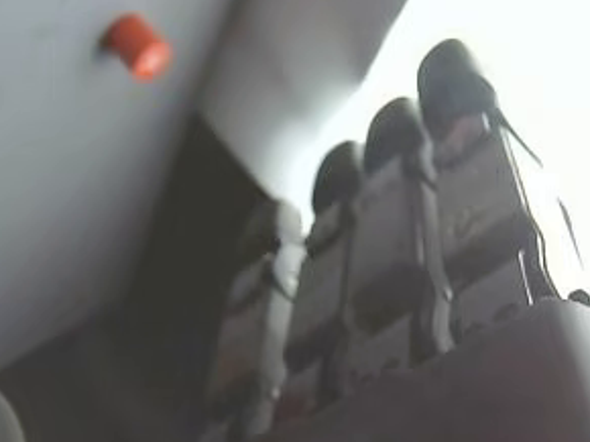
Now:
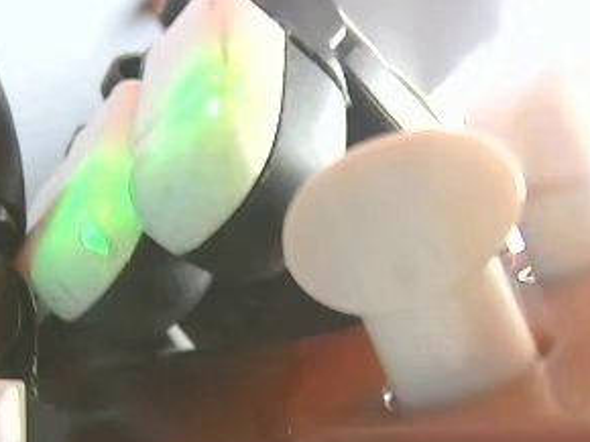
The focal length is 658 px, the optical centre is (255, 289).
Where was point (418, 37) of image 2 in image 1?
[345, 28]
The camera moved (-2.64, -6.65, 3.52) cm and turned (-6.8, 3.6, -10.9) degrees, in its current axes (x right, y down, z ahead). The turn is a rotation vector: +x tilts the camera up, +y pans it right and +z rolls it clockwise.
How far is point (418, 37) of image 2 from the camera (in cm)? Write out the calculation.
Same point in image 1: (345, 28)
Lens distortion: small
Corrected for the turn = (345, 28) rotated by (6.8, -3.6, 10.9) degrees = (365, -45)
Parallax in y = -45 − 37 = -82 px
Pixels from centre = -45 − 289 = -334 px
Depth = (focal length × move down − pixels from centre × move ahead) ÷ parallax = (658 × (-6.65) − (-334) × 3.52) ÷ (-82) = (-4375.7 − (-1175.68)) ÷ (-82) = -3200.02 ÷ (-82) = 39.0 cm
